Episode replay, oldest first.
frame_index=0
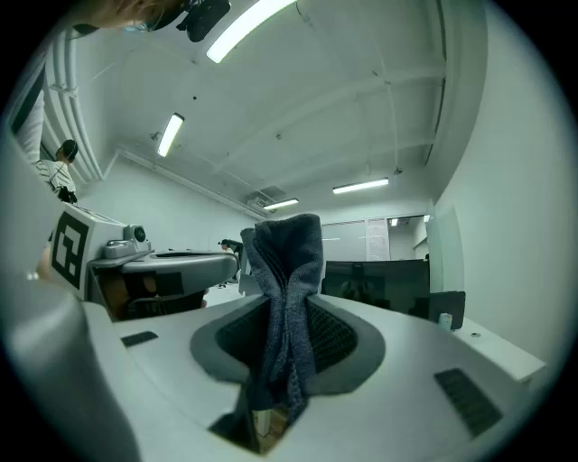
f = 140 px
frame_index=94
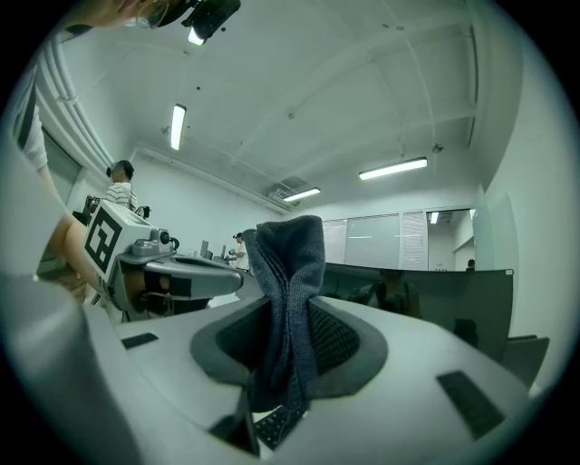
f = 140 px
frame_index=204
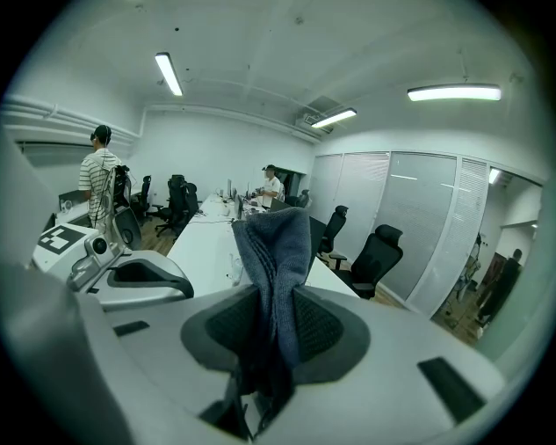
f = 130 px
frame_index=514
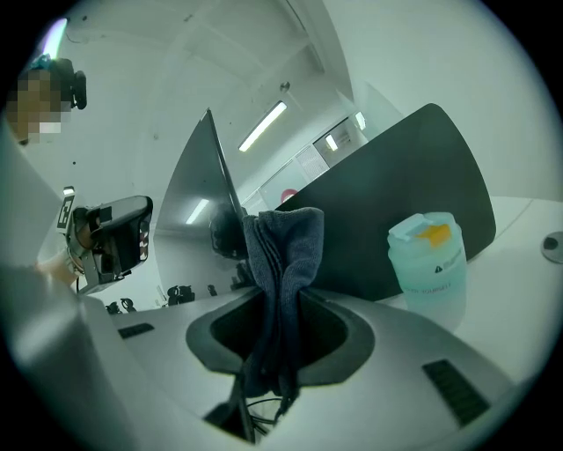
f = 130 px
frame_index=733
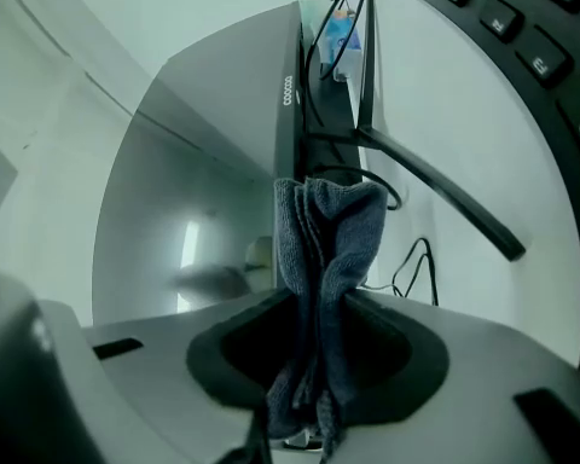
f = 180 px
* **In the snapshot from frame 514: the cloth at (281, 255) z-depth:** 0.10 meters
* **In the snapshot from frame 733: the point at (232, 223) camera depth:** 3.02 meters
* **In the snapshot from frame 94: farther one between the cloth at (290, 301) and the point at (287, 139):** the point at (287, 139)
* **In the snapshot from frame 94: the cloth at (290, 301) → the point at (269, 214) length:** 4.67 meters
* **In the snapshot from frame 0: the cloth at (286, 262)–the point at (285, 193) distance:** 4.82 meters
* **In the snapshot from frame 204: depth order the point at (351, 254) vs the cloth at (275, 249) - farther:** the point at (351, 254)
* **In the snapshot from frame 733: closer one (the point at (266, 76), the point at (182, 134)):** the point at (266, 76)
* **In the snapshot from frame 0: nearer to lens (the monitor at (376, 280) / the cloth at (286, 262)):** the cloth
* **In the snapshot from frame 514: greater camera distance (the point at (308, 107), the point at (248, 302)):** the point at (308, 107)
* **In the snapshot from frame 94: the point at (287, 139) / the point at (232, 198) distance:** 2.28 meters
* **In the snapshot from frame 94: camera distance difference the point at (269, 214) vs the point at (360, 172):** 2.45 meters
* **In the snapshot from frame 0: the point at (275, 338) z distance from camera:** 0.09 meters
